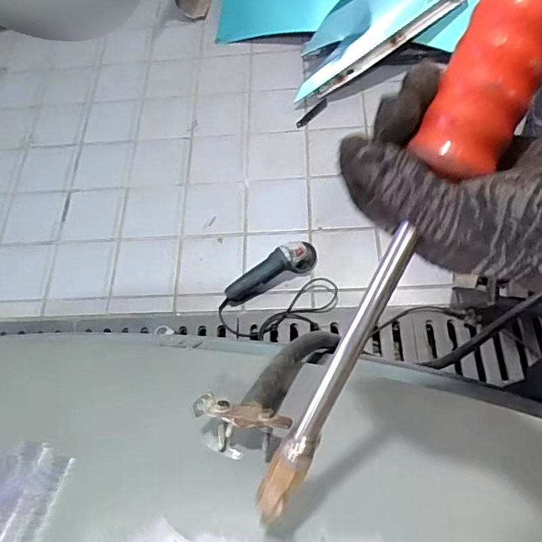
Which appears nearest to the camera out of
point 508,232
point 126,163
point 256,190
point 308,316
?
point 508,232

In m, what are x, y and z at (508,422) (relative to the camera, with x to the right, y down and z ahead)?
(0.217, 0.139, 0.445)

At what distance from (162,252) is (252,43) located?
0.96 metres

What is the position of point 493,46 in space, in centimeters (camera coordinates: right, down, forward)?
(11.0, -11.1, 24.2)

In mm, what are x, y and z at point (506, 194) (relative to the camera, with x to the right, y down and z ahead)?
(114, -37, 236)

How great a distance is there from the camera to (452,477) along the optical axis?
39.9 cm

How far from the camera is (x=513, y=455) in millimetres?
412

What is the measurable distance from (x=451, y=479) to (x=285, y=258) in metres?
1.04

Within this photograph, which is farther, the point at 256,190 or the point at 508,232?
the point at 256,190

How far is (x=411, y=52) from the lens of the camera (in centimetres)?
175.3

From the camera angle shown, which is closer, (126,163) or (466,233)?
(466,233)

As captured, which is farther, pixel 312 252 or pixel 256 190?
pixel 256 190

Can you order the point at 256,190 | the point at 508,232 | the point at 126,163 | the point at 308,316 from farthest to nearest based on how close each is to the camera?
the point at 126,163 → the point at 256,190 → the point at 308,316 → the point at 508,232

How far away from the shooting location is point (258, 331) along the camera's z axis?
4.617ft

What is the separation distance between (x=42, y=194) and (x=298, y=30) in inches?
44.90

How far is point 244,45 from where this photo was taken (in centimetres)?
192.0

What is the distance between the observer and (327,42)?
1.77 m

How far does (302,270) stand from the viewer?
1.46 m

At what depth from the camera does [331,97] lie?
5.678 feet

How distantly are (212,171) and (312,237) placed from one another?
0.45m

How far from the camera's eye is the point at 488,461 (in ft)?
1.33

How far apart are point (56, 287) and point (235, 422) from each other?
1276 mm

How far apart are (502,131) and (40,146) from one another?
1.88m
